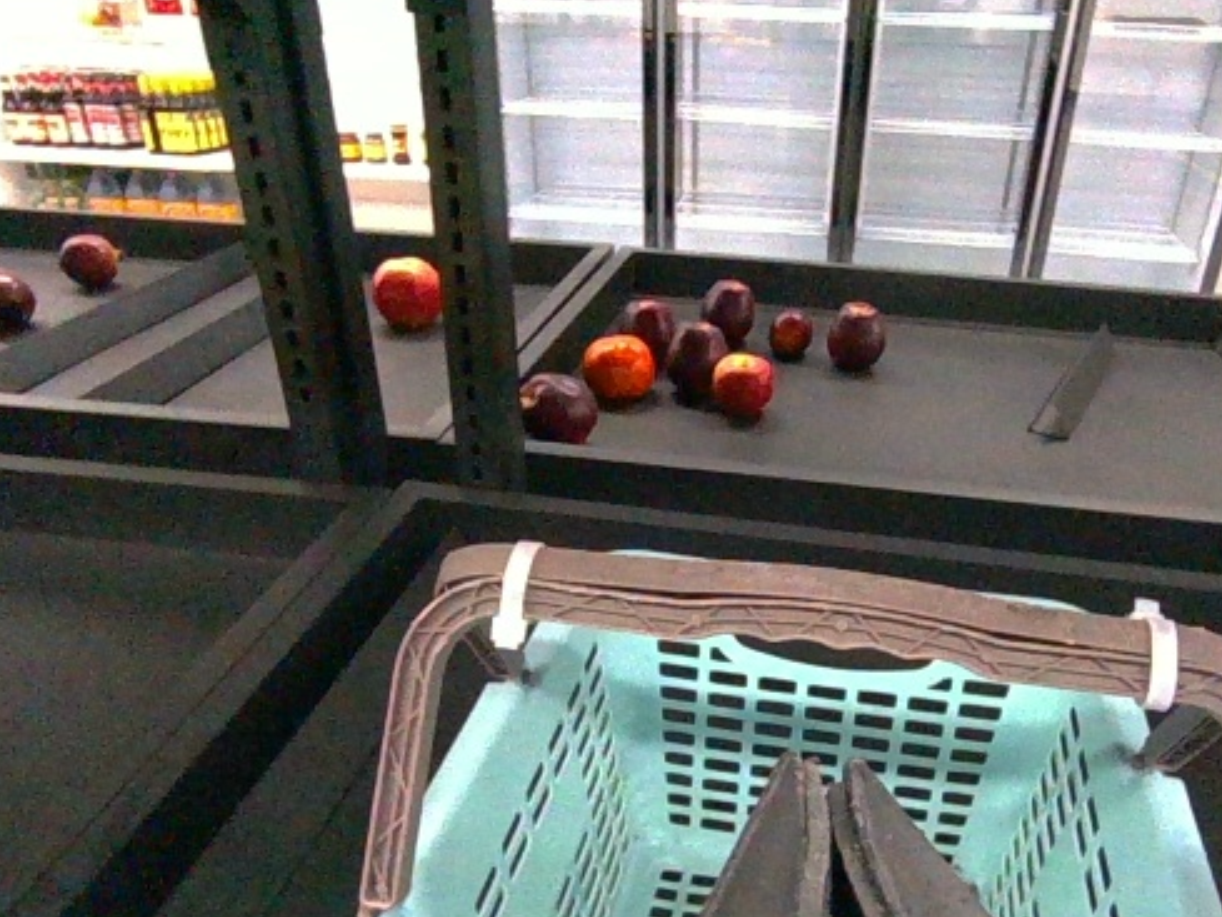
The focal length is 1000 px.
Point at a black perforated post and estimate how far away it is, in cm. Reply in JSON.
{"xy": [468, 168], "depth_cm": 71.7}
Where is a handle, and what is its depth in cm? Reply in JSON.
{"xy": [663, 598], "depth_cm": 31.7}
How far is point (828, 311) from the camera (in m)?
1.535
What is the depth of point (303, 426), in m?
0.867
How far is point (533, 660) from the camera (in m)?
0.461
